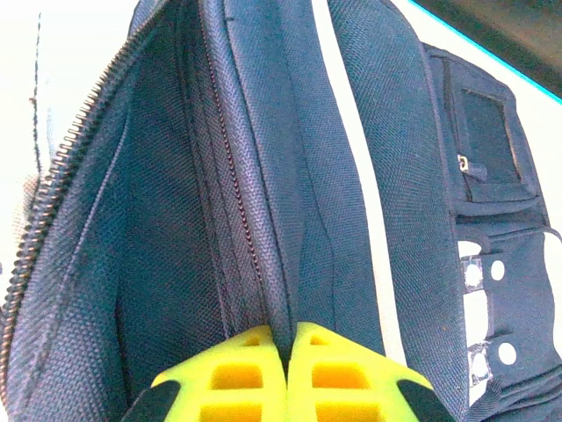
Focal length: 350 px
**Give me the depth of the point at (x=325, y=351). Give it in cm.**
7.4cm

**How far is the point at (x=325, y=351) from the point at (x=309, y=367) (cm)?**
0.7cm

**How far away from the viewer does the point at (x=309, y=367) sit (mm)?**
68mm

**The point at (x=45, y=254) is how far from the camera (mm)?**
74mm

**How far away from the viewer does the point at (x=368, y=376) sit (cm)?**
6.6cm

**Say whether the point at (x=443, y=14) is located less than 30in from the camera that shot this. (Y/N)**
Y

